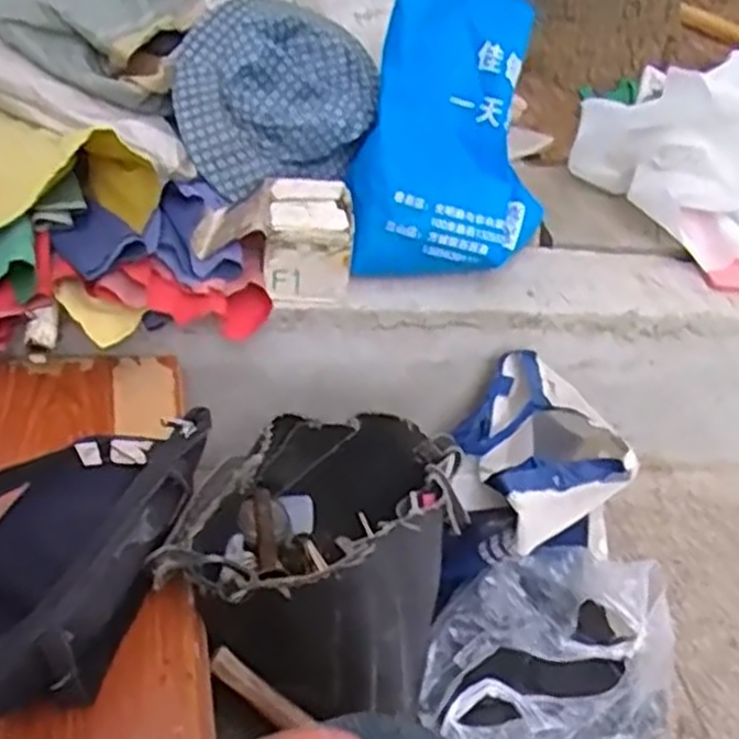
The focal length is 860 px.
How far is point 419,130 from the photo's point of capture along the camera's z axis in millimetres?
947

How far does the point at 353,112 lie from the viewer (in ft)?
3.449

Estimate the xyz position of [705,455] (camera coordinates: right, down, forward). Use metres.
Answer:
(0.483, 0.124, 1.245)

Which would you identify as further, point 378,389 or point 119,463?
point 378,389

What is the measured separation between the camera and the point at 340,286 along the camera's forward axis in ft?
3.293

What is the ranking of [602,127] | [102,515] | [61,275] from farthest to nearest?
1. [602,127]
2. [61,275]
3. [102,515]

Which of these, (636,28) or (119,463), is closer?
(119,463)

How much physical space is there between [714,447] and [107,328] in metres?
0.851

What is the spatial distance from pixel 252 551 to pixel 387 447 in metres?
0.193

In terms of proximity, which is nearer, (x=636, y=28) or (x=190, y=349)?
(x=190, y=349)

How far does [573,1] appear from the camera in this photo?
1599 mm

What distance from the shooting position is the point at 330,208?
97.0cm

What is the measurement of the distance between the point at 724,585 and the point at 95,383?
821 mm

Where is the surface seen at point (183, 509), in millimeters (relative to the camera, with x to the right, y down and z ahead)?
(-163, 123, 745)

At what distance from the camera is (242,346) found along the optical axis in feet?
3.517

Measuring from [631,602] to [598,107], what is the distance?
0.675m

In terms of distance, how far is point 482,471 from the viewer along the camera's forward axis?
102.1 cm

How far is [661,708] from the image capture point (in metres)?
0.837

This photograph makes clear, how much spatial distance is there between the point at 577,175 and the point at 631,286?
0.219 meters

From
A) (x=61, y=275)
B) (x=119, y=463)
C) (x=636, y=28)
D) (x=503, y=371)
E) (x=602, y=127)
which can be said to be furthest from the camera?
(x=636, y=28)

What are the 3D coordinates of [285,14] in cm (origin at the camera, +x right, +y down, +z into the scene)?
(-10.4, -43.8, 105.5)

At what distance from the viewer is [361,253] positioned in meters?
0.981

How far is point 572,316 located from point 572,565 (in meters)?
0.312
